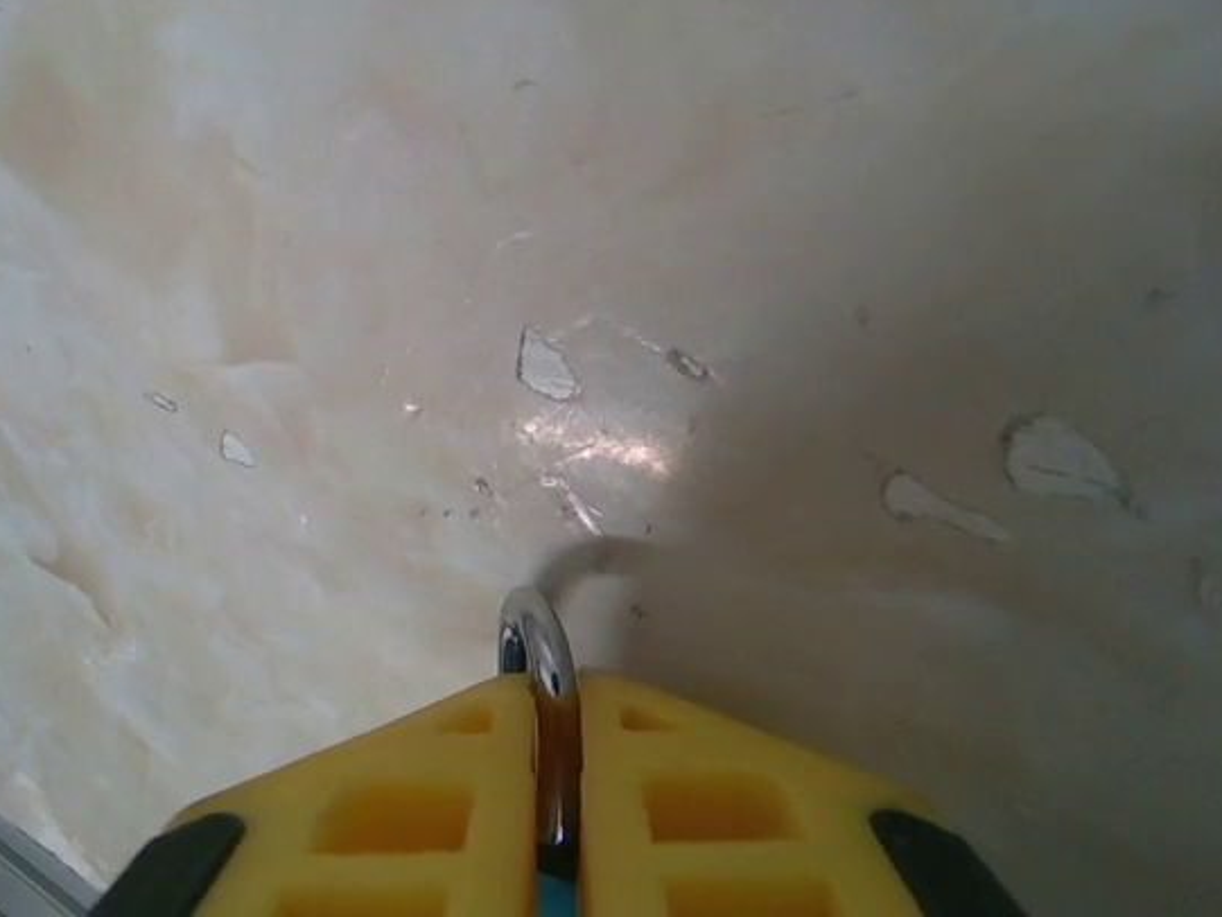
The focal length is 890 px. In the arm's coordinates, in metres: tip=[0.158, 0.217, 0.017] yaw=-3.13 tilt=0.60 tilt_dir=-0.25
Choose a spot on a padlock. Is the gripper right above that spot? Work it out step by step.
Padlock: at (536, 651)
Going straight down, the gripper lands at: (599, 677)
Error right in the picture ≈ -0.003 m
Error up in the picture ≈ 0.007 m
Picture right, in the arm's axes = (cos(yaw), sin(yaw)) = (cos(-3.13), sin(-3.13)) = (-1.000, -0.012)
Picture up, in the arm's axes = (-sin(yaw), cos(yaw)) = (0.012, -1.000)
Move = error right · picture right + error up · picture up = -0.003 · (-1.000, -0.012) + 0.007 · (0.012, -1.000) = (0.003, -0.007) m
Goal = tip + move = (0.158, 0.217) + (0.003, -0.007) = (0.161, 0.210) m
Distance to move = √(0.003² + (-0.007)²) = 0.008 m
Lined up (within 0.02 m)? 0.008 < 0.02, so yes
